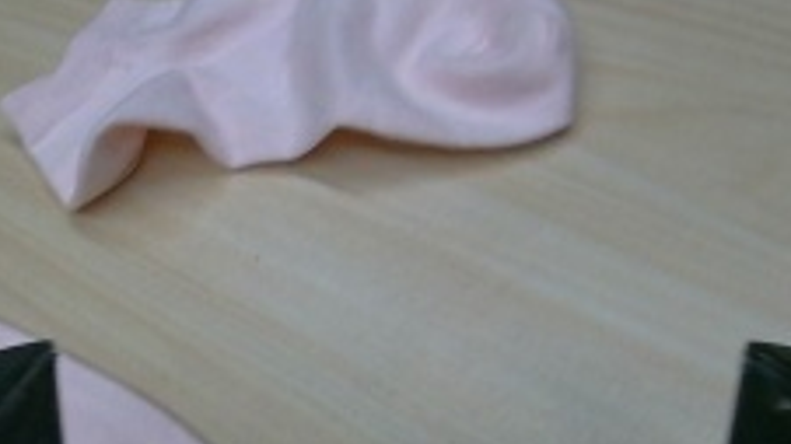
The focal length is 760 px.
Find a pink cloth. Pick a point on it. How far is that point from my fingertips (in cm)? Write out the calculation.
Where the fingertips would meet: at (388, 369), depth ~ 11.2 cm
Pink cloth: at (397, 50), depth ~ 23.3 cm
Ahead = object depth - fingertip depth = 23.3 - 11.2 = 12.1 cm
Right of the fingertips ~ 1.2 cm
Down from the fingertips ~ -9.1 cm
Total distance = sqrt(ahead**2 + right**2 + down**2) = sqrt(12.1**2 + 1.2**2 + (-9.1)**2) = 15.2 cm
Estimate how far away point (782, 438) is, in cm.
8.0
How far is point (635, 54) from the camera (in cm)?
22.1
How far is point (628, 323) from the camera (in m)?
0.179
